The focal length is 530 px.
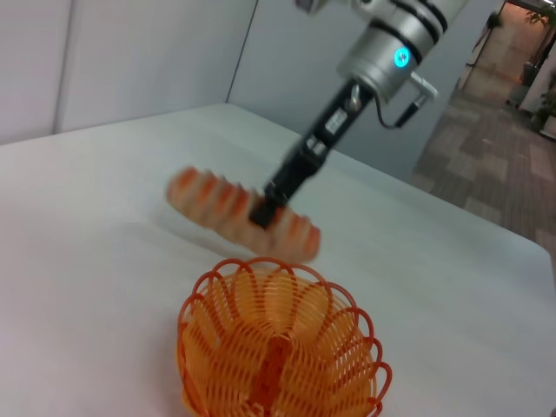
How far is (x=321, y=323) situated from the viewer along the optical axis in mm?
390

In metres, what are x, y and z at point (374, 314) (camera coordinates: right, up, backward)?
(0.092, -0.093, -0.473)

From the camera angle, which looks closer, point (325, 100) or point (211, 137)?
point (211, 137)

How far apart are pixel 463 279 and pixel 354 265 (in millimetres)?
144

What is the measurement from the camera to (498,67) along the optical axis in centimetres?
587.7

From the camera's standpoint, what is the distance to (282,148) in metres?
0.799

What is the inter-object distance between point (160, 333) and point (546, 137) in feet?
19.116

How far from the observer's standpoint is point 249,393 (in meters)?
0.325

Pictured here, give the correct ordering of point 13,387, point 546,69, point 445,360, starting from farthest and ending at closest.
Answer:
point 546,69 → point 445,360 → point 13,387

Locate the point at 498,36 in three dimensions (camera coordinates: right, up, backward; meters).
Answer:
(2.451, 1.894, -5.796)

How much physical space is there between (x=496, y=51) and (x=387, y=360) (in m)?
6.207

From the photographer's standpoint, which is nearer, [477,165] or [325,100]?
[325,100]

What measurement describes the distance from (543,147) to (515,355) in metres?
5.084

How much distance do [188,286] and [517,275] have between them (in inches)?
17.38

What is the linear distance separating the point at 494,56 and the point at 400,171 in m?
5.691

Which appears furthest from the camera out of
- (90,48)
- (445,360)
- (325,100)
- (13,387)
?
(325,100)

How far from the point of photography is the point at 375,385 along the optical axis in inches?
13.27

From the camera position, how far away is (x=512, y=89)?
5.859 metres

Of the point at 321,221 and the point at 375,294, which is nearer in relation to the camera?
the point at 375,294

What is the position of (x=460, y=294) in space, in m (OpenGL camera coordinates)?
(0.200, -0.088, -0.565)

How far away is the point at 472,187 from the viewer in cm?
308.2

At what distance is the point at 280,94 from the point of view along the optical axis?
88.7cm

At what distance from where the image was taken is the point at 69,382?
1.001 ft
